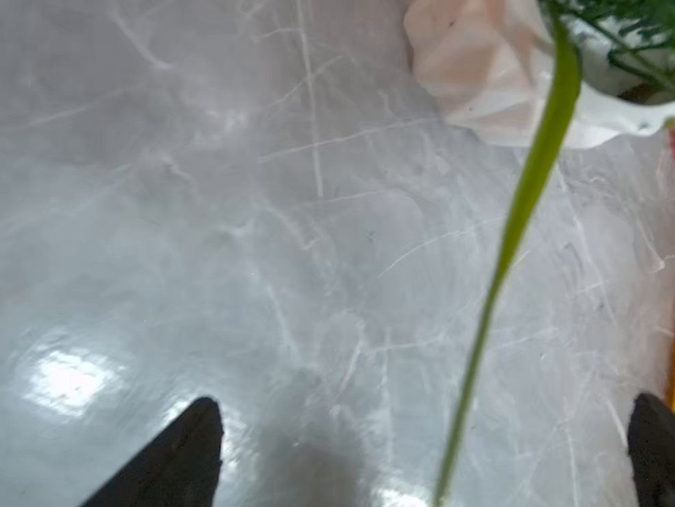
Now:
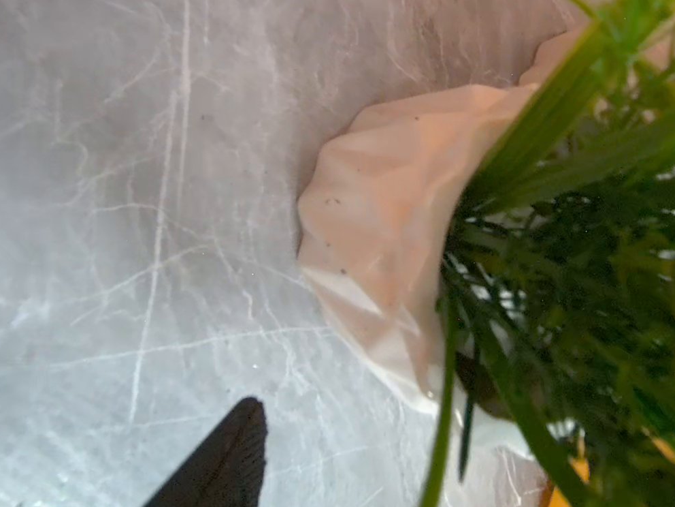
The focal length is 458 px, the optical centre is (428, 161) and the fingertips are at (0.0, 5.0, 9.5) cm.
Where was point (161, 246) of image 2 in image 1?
[309, 60]
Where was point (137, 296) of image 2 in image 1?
[302, 101]
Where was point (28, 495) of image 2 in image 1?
[268, 252]
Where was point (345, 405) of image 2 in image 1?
[482, 182]
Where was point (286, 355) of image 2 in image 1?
[425, 141]
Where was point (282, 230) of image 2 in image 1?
[397, 38]
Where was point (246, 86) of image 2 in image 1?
out of view
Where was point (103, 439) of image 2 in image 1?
[306, 212]
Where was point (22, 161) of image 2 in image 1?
[200, 6]
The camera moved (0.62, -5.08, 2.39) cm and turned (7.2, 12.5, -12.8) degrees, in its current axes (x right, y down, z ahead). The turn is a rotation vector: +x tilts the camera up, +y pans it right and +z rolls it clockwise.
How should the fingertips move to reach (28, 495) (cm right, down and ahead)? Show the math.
In image 1: (268, 252)
Lens distortion: small
With the camera's turn undone = (268, 252) rotated by (-7.2, -12.5, 12.8) degrees = (111, 272)
Disparity in y = 272 - 495 = -223 px
Pixels from centre = 272 - 161 = 111 px
Depth = (focal length · move down - pixels from centre · move ahead) / disparity = (458 · (-5.08) - 111 · 2.39) / (-223) = (-2326.64 - 265.29) / (-223) = -2591.93 / (-223) = 11.6 cm
Right of the camera ≈ -10.2 cm
Down from the camera ≈ 7.9 cm
From the fingertips = (right, down, depth) - fingertips = (-10.2, 7.9, 11.6) - (0.0, 5.0, 9.5) = (-10.2, 2.9, 2.1) cm
Between the fingers? no
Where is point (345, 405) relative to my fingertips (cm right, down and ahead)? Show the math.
In image 1: (482, 182)
Lens distortion: small, but non-square pixels can throw off triangulation
Depth ≈ 16.7 cm
Right of the camera ≈ -3.0 cm
Down from the camera ≈ 8.3 cm
From the fingertips = (right, down, depth) - fingertips = (-3.0, 8.3, 16.7) - (0.0, 5.0, 9.5) = (-3.0, 3.3, 7.2) cm
Between the fingers? no
